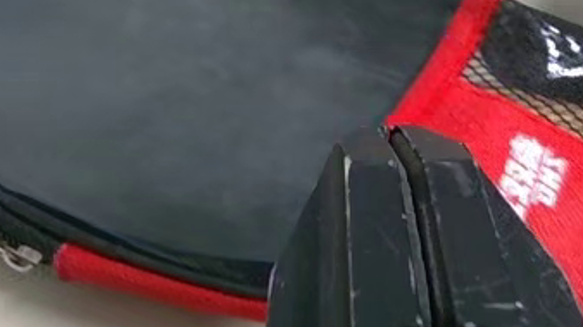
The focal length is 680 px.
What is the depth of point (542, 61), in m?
0.210
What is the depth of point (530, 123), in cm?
19.3
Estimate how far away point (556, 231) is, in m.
0.170
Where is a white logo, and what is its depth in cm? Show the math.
Location: (533, 172)
Opposite edges: (504, 170), (562, 188)
Span in pixels = sqrt((562 - 504)^2 + (188 - 170)^2) = 61 px
Physical span: about 1.6 cm
Distance from the camera = focal length * physical span / span in pixels = 680 * 1.6 / 61 = 17.8 cm
